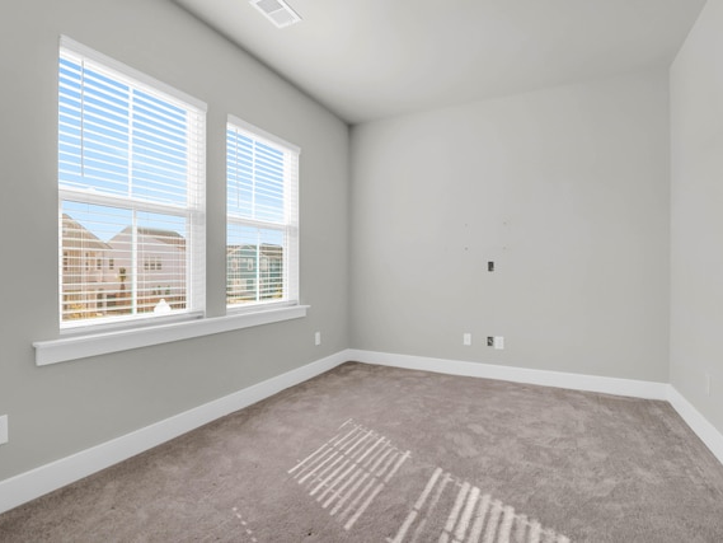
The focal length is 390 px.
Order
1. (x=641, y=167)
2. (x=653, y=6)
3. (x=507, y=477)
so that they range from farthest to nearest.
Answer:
(x=641, y=167)
(x=653, y=6)
(x=507, y=477)

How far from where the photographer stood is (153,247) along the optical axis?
7.94 ft

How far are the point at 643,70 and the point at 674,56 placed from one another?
0.76 feet

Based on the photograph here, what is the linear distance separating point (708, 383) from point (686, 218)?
1.17 meters

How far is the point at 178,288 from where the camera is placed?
2598mm

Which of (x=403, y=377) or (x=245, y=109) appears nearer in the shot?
(x=245, y=109)

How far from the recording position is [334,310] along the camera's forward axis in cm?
432

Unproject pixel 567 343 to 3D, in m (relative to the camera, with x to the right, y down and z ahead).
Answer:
(1.88, 0.66, 3.58)

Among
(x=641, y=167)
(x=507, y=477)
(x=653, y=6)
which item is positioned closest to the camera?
(x=507, y=477)

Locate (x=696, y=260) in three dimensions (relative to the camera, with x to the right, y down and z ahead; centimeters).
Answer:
(226, -8, 265)

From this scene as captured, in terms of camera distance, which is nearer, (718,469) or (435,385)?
(718,469)

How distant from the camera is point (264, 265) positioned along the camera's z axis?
11.1 feet

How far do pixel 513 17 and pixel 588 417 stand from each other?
284 centimetres

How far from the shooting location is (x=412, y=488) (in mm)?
1943

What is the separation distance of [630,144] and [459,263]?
177cm

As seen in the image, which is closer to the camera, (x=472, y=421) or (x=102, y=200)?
(x=102, y=200)

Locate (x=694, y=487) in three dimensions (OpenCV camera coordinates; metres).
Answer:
(1.67, 1.08, 1.97)

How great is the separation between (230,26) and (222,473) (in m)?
2.84

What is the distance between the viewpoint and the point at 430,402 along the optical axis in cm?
319

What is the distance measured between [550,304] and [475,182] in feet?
4.52

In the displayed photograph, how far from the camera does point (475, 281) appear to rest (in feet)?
13.0

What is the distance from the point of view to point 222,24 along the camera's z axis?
8.82ft

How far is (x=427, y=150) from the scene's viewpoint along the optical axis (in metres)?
4.16
